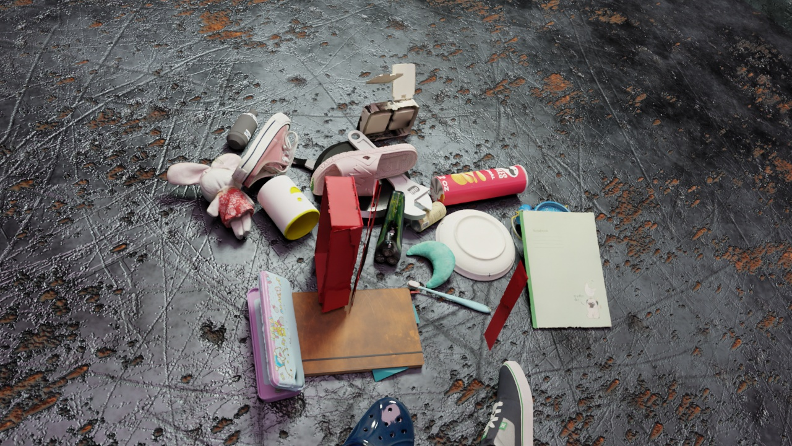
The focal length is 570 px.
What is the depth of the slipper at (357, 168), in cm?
116.9
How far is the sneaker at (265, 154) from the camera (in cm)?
116.8
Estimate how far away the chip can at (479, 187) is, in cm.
130.0
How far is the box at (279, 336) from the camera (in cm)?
97.8
